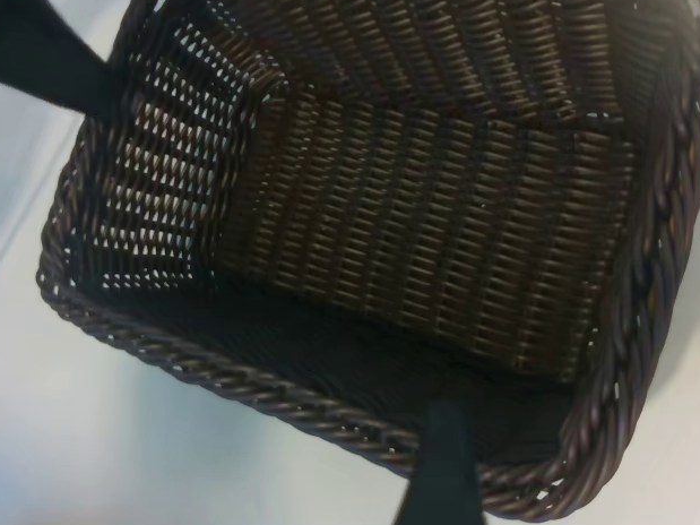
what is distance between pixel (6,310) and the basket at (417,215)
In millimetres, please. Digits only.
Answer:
378
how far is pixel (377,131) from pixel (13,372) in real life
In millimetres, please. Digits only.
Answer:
351
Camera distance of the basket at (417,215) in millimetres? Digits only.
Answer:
327
